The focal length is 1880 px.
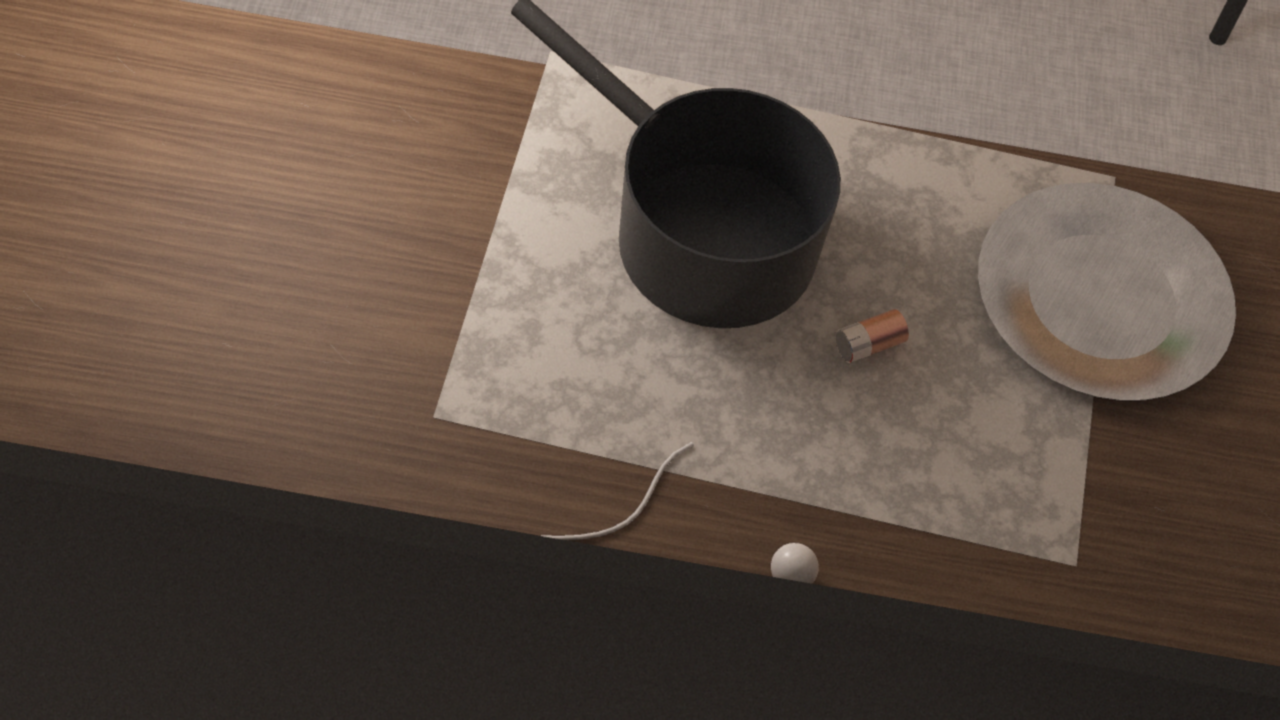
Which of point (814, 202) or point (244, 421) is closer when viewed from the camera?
point (244, 421)

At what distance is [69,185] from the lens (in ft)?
5.897

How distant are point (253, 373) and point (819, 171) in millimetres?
561

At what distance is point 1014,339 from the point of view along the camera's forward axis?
1.775 meters

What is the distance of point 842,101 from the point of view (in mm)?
2791

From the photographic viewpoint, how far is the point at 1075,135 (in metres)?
2.795

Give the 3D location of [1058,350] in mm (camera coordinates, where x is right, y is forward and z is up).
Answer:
(397, 1783, 9)

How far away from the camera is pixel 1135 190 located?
190.5 cm

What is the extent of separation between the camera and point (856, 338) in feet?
5.715

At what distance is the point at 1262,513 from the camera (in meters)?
1.719

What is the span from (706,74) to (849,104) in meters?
0.217

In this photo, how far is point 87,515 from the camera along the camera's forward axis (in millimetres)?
1117

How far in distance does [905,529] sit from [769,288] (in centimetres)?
25.2

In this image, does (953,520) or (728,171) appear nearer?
(953,520)

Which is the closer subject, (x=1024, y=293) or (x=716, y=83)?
(x=1024, y=293)

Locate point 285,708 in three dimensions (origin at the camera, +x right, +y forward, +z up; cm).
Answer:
(-25.3, 134.2, -24.9)

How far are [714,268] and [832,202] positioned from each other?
0.466 feet
